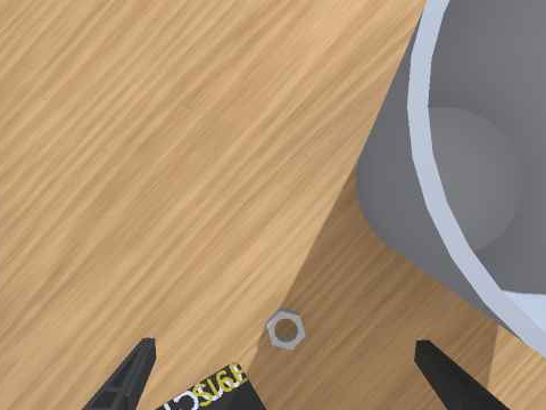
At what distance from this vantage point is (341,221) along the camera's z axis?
14.8 centimetres

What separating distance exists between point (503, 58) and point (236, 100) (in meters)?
0.090

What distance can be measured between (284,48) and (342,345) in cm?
12.0

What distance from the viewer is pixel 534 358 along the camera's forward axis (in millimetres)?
146

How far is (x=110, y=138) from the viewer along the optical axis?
0.149 metres

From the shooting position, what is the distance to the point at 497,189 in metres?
0.146

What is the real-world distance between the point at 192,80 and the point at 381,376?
138 millimetres

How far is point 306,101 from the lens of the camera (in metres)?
0.151

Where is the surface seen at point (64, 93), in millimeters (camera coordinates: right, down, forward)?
(-88, -47, 150)

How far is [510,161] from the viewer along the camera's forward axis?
5.77 inches

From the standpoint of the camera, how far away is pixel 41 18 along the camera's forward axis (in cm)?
15.2

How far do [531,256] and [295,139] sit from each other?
8.7 centimetres

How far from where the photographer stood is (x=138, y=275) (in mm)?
146

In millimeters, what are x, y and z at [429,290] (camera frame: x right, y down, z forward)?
(59, 33, 147)

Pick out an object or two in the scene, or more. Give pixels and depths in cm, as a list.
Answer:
- nut [291, 338]: 14.1 cm
- cup [502, 167]: 14.6 cm
